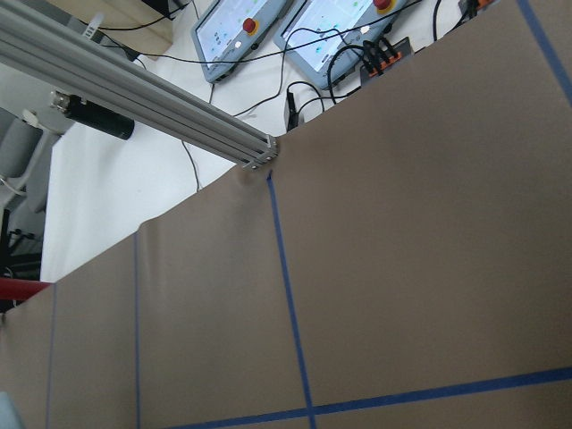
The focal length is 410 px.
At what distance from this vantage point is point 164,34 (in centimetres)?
118.3

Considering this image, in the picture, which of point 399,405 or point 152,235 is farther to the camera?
point 152,235

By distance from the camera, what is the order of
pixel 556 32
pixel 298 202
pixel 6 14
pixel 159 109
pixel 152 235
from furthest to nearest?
pixel 152 235 > pixel 298 202 > pixel 159 109 > pixel 556 32 > pixel 6 14

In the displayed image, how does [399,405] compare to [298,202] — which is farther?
[298,202]

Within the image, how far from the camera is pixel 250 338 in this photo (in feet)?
2.027

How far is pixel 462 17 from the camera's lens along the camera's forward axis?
570 millimetres

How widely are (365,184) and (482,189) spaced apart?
0.476ft

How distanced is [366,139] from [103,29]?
0.914 m

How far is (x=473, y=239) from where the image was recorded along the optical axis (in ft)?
1.446

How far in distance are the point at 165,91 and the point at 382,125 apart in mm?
280

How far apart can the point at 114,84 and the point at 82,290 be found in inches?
27.79

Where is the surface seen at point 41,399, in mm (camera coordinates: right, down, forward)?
(-618, 468, 1035)

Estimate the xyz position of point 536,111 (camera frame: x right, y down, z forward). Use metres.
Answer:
(0.259, -0.106, 0.428)

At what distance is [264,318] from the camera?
1.994 ft

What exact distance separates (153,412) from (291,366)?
0.332 meters

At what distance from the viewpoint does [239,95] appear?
0.942m

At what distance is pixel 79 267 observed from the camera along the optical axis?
1.048 meters

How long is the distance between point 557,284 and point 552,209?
7.2 cm

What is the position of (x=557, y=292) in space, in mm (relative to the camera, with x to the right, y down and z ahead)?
(250, 74, 382)

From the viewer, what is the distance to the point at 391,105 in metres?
0.545

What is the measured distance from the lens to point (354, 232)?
0.539m

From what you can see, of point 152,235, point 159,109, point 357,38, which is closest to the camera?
point 159,109

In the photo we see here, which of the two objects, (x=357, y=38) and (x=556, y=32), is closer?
(x=556, y=32)
